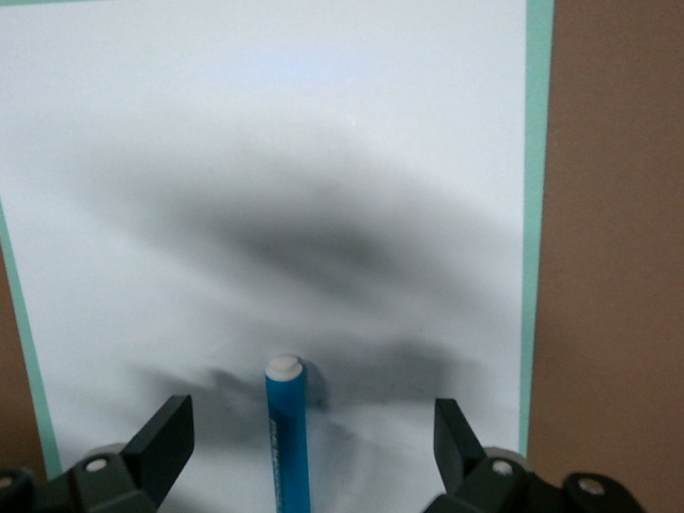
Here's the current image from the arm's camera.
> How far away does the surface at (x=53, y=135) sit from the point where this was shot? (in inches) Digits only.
6.3
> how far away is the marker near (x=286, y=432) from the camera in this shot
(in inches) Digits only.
6.8
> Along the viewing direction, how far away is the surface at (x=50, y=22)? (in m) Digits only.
0.153
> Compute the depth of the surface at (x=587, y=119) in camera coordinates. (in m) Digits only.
0.163
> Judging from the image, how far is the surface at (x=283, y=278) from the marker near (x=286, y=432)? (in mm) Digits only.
64
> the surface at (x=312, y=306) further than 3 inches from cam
Yes
